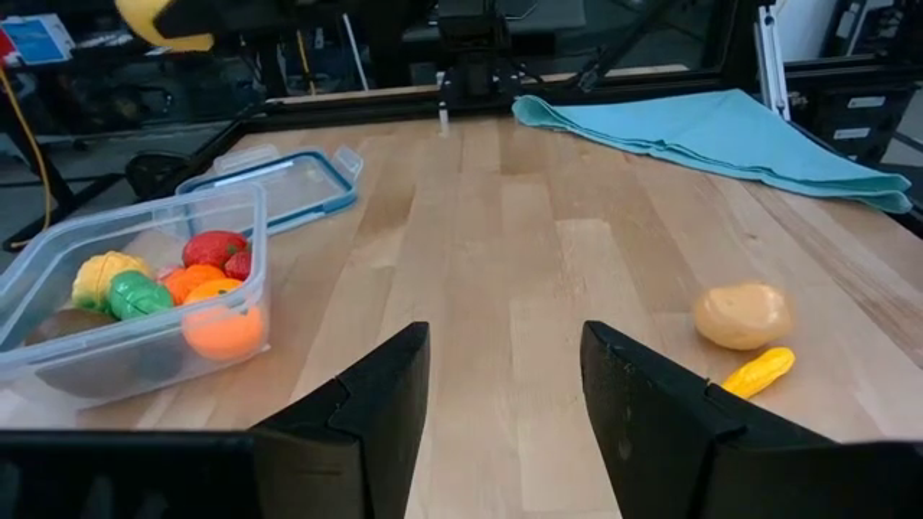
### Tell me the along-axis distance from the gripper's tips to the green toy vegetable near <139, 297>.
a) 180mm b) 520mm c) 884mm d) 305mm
a

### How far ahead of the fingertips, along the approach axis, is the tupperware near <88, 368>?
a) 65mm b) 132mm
b

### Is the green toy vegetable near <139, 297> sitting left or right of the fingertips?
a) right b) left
b

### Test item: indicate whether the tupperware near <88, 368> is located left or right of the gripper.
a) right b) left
b

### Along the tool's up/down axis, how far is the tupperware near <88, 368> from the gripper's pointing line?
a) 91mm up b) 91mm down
b

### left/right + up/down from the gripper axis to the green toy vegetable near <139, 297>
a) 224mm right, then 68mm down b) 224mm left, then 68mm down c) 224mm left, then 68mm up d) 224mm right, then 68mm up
b

